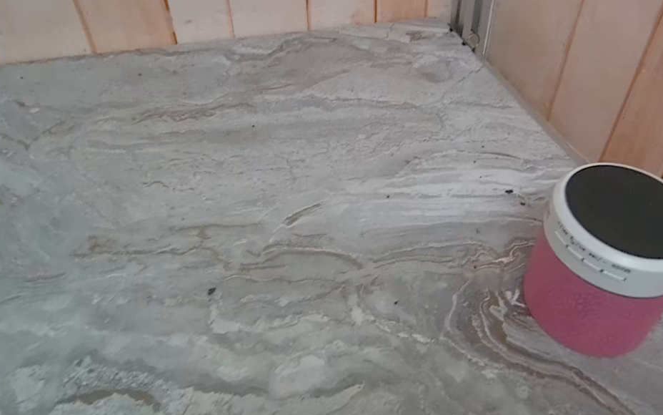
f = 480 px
**What's the z-distance of pixel (368,347) from the camera? I need it in centimeters.**
Around 21.0 centimeters.

**Between pixel (368,347) and pixel (558,265), how far is it? I need it in centimeters.**
Around 8.8 centimeters.

**If I'm looking through this camera, how far away is pixel (499,140)? I need it in centimeters.**
Around 31.4 centimeters.

**Estimate depth: pixel (136,331). I need it in centimeters.**
Around 22.5 centimeters.

**What distance separates pixel (89,204) from the camera? I need it in centimeters.**
Around 28.6 centimeters.

**how far is it pixel (89,204) to pixel (147,234)
I need it in centimeters.**
Around 4.2 centimeters.

**Measure how far pixel (136,331) and pixel (72,80) are from each other. I need it in centimeters.**
Around 23.0 centimeters.

